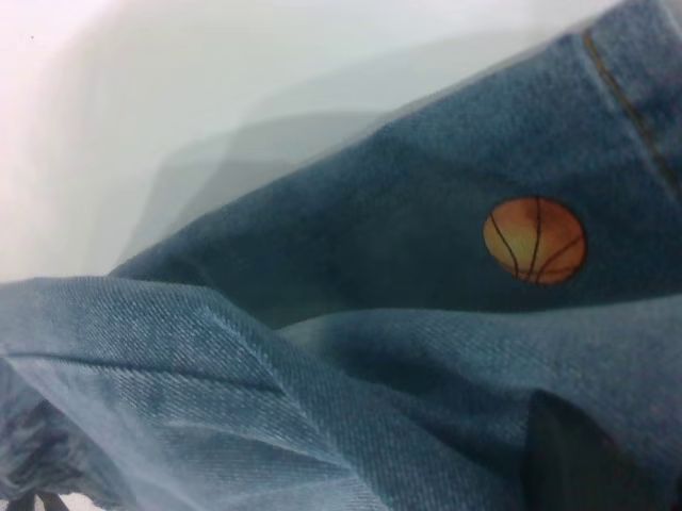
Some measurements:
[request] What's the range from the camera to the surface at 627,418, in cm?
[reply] 11.6 cm.
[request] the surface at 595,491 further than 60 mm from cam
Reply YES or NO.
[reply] YES.
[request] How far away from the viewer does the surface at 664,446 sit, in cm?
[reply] 10.7 cm.
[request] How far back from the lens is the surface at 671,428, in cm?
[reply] 10.7 cm.
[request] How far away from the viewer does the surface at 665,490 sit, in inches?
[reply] 4.2 in.
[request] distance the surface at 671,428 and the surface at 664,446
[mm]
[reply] 3 mm.
